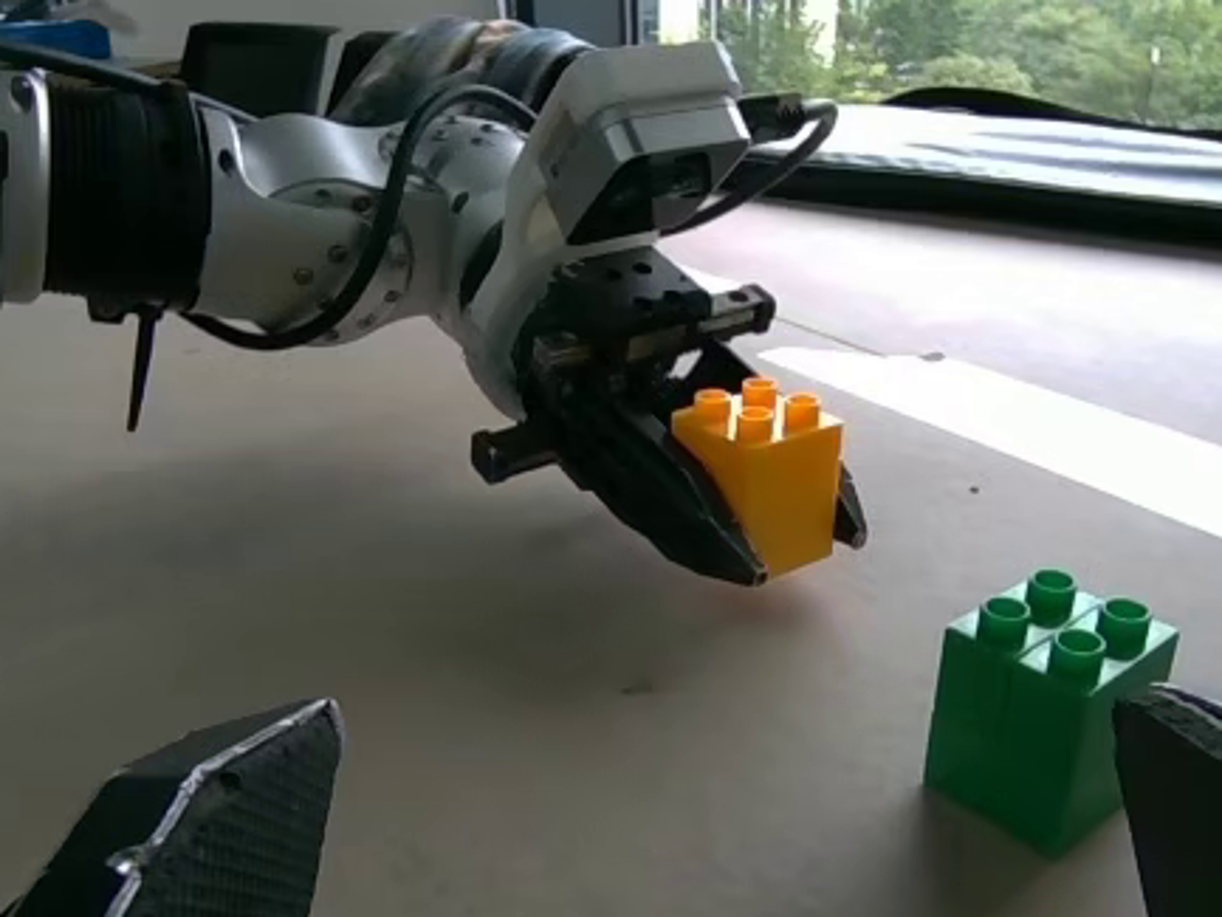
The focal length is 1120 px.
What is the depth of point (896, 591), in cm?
28.8
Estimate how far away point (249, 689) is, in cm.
26.7
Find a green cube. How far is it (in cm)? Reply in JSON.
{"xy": [1037, 664], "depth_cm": 20.4}
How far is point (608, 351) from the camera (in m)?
0.298
